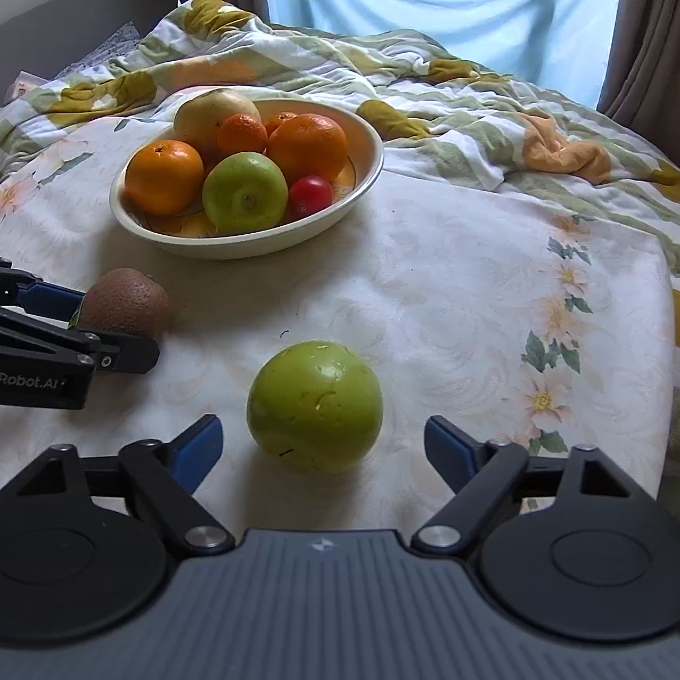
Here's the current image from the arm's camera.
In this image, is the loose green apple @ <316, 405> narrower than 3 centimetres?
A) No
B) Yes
A)
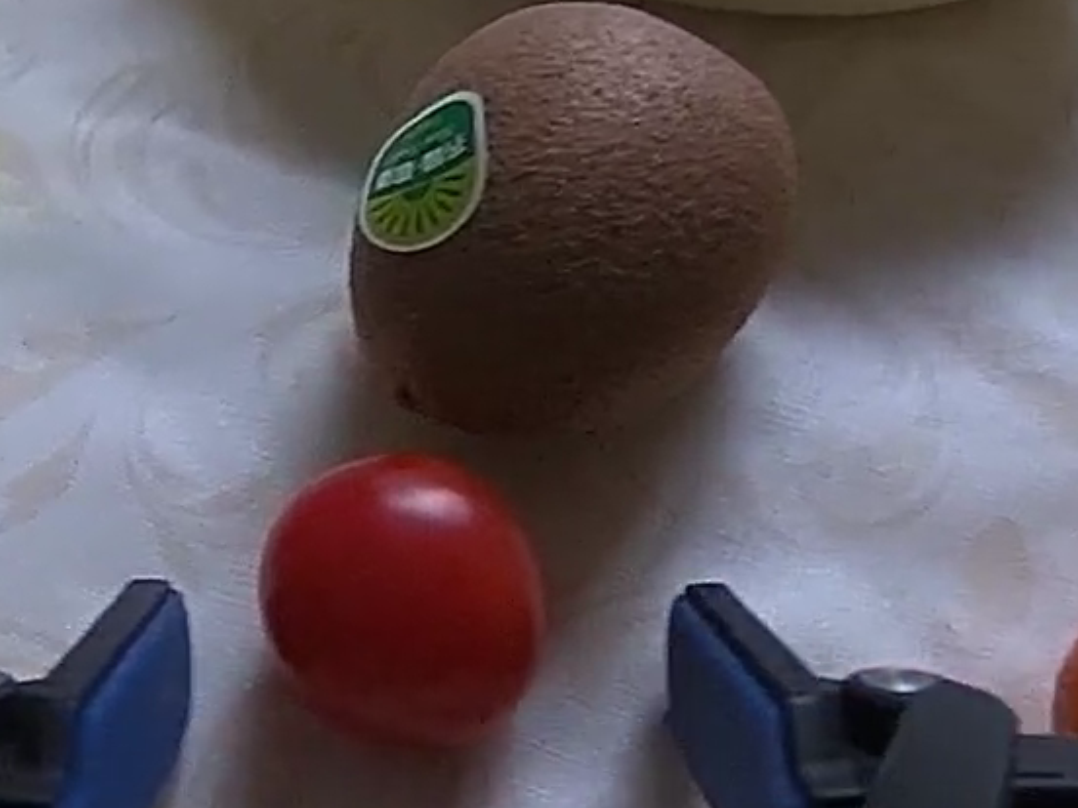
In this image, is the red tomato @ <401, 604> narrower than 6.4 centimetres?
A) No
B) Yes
B)
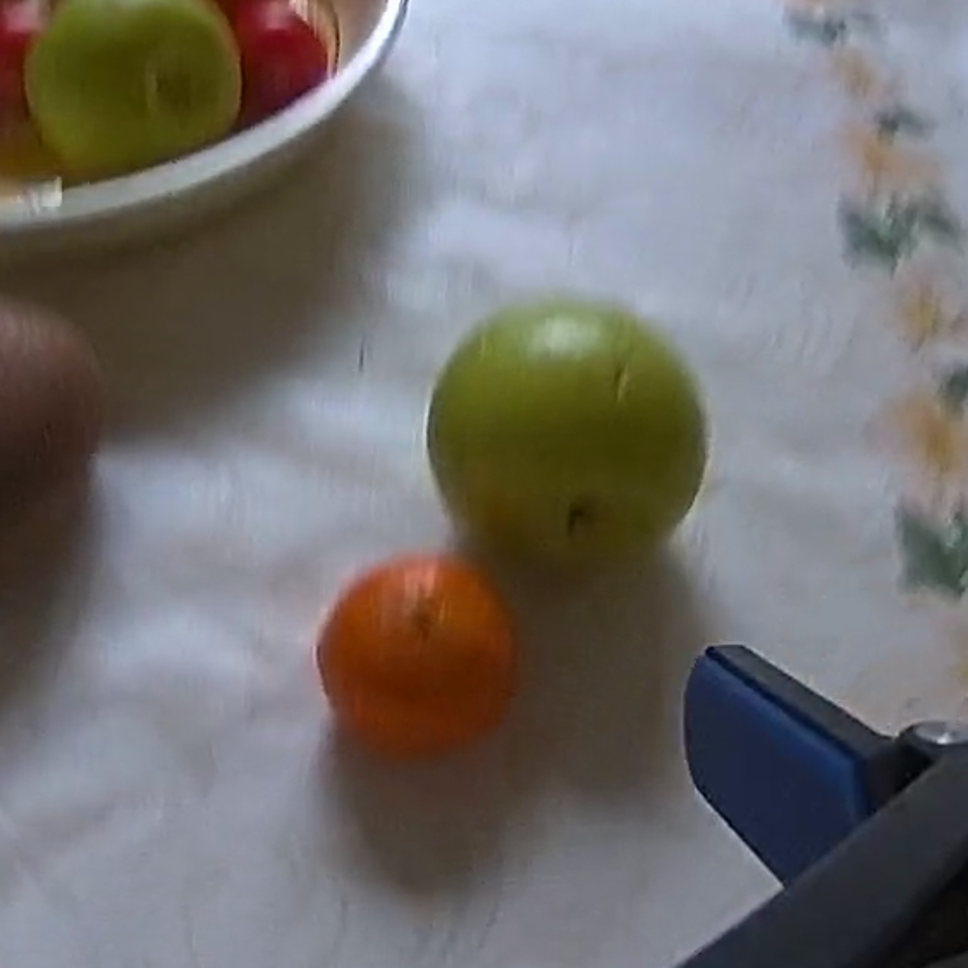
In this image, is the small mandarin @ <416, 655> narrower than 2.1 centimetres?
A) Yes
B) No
B)
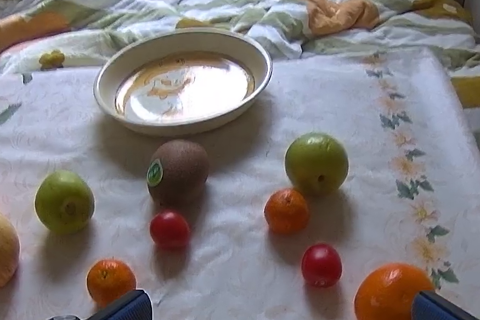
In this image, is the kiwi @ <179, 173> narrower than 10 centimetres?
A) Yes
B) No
A)
